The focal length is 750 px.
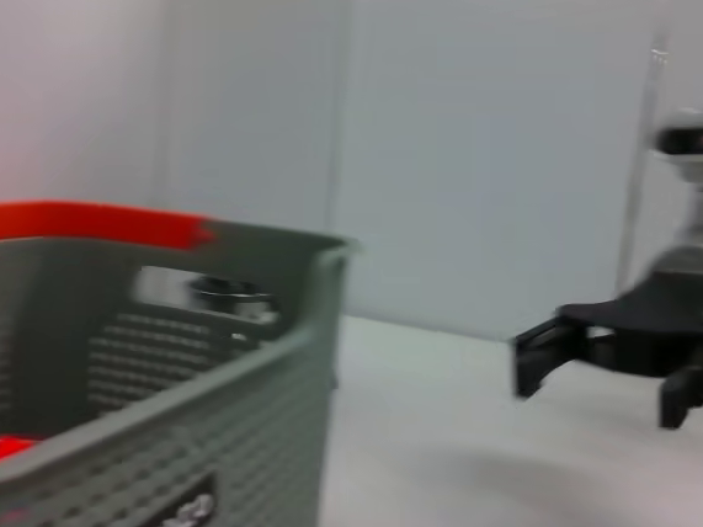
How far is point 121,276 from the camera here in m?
0.514

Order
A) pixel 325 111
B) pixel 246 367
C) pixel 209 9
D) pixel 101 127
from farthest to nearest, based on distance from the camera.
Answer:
pixel 325 111 > pixel 209 9 > pixel 101 127 > pixel 246 367

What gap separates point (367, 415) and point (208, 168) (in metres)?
0.291

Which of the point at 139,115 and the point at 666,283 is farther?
the point at 139,115

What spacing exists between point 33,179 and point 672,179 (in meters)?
0.652

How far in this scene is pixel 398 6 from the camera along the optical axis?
3.134 ft

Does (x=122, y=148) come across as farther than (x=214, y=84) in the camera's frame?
No

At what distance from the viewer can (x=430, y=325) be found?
993 millimetres

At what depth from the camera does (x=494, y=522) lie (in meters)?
0.513

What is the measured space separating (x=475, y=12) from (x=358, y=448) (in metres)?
0.562

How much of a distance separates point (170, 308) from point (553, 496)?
30.8 centimetres

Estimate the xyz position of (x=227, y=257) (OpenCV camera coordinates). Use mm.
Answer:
(-80, -4, 480)

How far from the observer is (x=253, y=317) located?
25.06 inches

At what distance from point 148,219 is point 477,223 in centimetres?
53.1

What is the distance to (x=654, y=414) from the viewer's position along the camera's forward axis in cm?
73.2

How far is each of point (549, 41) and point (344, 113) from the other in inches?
11.02

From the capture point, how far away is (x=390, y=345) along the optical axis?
35.86 inches

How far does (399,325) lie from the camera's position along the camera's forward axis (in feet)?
3.300

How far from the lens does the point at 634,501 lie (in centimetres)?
55.5

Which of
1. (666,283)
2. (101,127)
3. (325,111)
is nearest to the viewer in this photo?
(666,283)

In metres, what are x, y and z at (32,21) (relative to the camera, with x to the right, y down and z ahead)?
(-0.225, -0.171, 0.534)

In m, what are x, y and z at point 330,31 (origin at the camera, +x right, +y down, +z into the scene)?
(-0.027, -0.295, 0.951)

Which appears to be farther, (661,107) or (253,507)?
(661,107)
